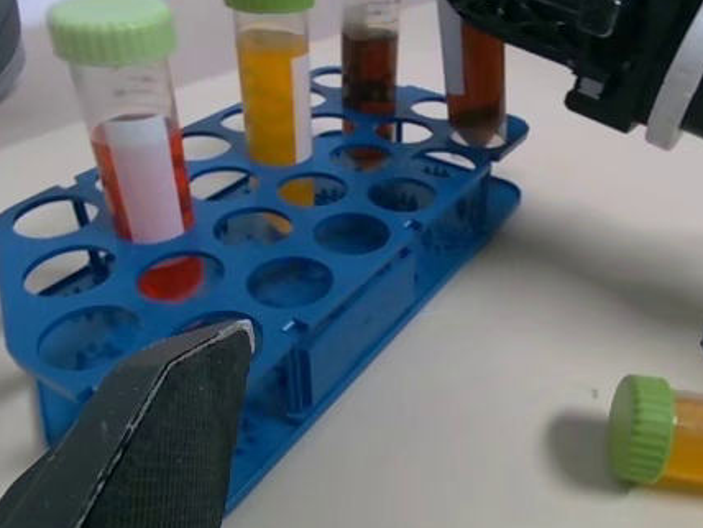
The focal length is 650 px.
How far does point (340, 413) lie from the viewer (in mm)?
227

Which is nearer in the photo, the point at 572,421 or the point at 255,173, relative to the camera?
the point at 572,421

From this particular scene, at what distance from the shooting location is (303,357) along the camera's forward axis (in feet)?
0.677

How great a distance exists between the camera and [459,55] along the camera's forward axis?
279mm

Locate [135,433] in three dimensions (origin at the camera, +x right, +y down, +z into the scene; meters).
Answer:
(-0.022, 0.017, 0.068)

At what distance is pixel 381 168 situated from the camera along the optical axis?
27.9cm

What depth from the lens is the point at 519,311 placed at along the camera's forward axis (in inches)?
10.70

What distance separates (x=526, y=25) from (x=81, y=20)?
149 mm

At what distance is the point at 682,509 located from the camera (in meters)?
0.191

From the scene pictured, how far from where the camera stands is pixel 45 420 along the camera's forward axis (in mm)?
221

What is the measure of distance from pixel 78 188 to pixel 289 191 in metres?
0.080

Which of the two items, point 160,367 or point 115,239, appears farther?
point 115,239

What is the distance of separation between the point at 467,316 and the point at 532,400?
0.051m

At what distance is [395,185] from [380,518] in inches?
5.33

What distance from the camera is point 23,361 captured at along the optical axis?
0.622ft

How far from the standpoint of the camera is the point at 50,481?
0.209ft

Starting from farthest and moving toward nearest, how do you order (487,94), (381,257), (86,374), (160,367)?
(487,94), (381,257), (86,374), (160,367)

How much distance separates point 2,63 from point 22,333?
0.306 metres

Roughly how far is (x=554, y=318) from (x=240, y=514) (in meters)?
0.147

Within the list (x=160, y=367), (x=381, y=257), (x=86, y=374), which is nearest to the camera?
(x=160, y=367)

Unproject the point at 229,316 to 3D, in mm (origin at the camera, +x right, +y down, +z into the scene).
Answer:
(-37, 16, 206)

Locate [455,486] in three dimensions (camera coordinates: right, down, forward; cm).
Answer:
(3.3, 7.0, 20.1)

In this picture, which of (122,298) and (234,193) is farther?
(234,193)
